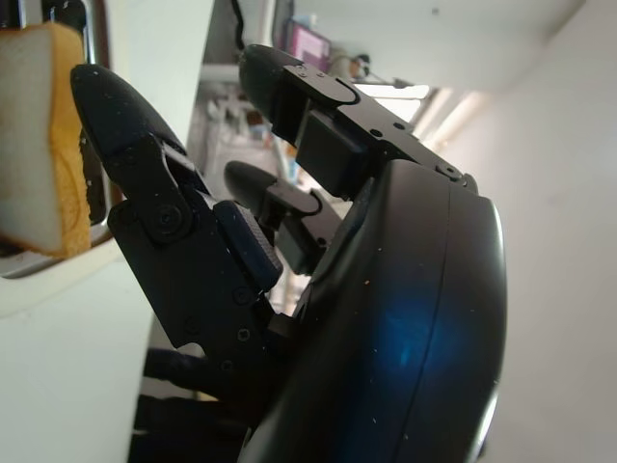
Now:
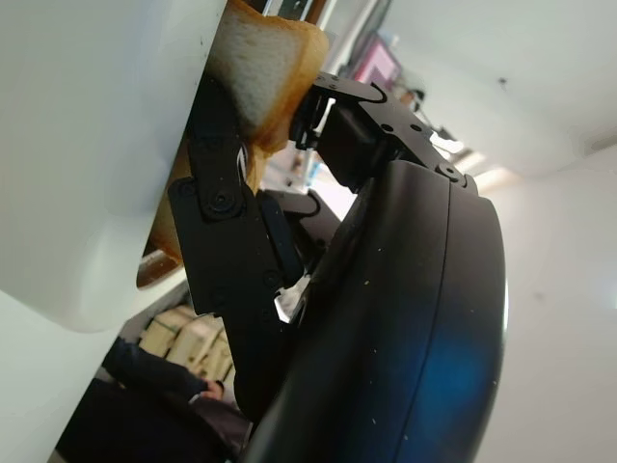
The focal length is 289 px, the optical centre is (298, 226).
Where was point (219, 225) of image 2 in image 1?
moved
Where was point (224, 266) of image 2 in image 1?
moved
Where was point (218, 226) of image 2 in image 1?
moved
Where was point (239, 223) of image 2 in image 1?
moved
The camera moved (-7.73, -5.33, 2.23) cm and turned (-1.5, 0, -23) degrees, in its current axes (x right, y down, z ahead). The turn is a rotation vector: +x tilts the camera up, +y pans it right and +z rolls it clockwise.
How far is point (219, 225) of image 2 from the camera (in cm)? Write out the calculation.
In image 1: it moved, so can't triangulate
Estimated depth ~ 7.6 cm
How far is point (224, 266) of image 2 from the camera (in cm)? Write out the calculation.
In image 1: it moved, so can't triangulate
Estimated depth ~ 7.3 cm
